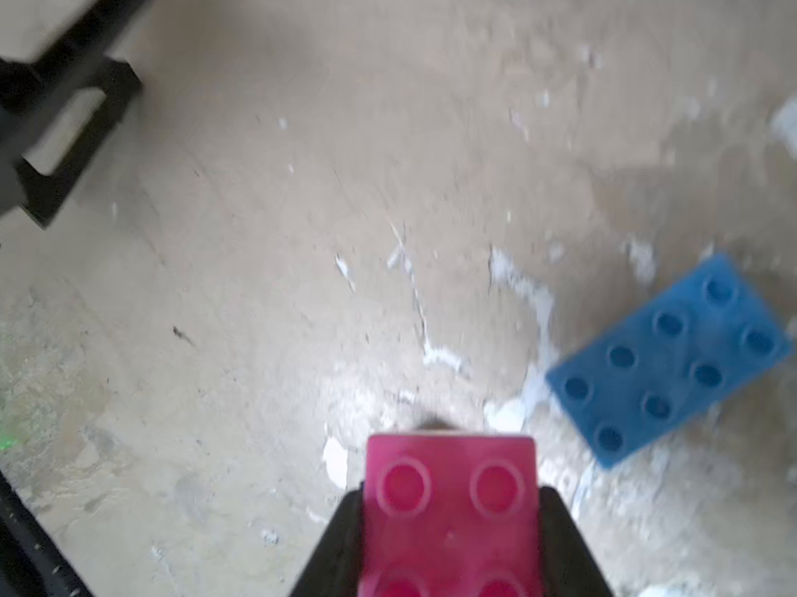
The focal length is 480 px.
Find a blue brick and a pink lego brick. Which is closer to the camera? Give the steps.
Blue brick: pixel (702, 337), depth ~ 13.9 cm
Pink lego brick: pixel (448, 590), depth ~ 8.1 cm
Comparison: 8.1 < 13.9
Closer to the camera: pink lego brick
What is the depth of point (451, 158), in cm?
18.7
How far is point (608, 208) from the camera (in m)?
0.168
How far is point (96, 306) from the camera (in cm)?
23.8
